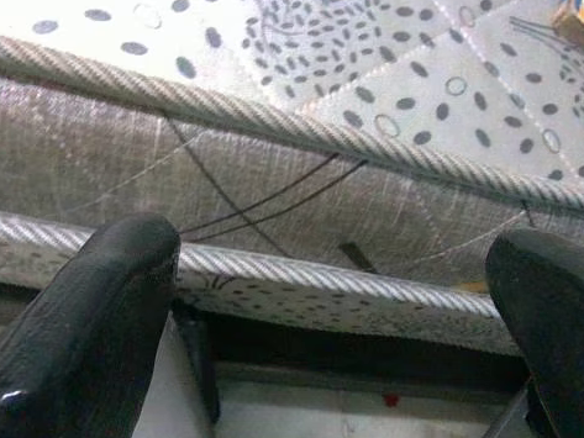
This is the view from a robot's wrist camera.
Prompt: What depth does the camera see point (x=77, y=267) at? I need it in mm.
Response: 74 mm

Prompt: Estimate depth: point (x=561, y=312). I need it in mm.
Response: 77 mm

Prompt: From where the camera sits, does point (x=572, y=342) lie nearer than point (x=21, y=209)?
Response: Yes

